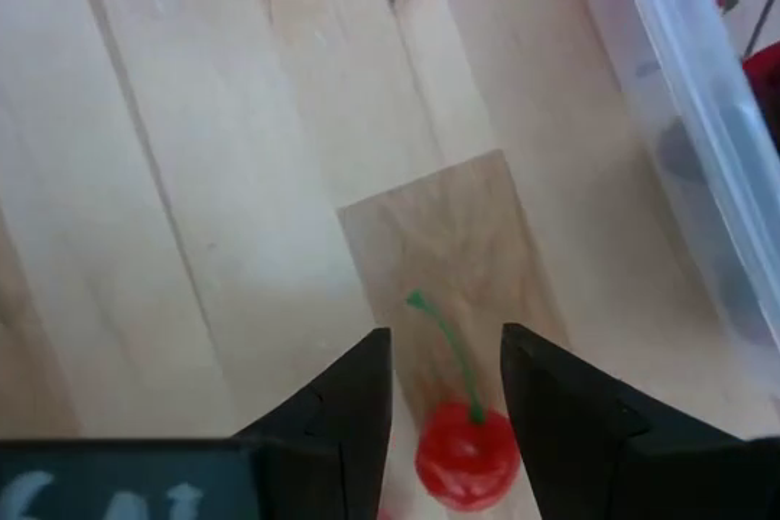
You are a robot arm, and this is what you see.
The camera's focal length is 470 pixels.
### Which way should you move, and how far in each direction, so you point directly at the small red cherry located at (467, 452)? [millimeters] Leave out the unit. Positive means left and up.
[-6, -24]

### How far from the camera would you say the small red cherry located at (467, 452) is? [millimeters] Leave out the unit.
110

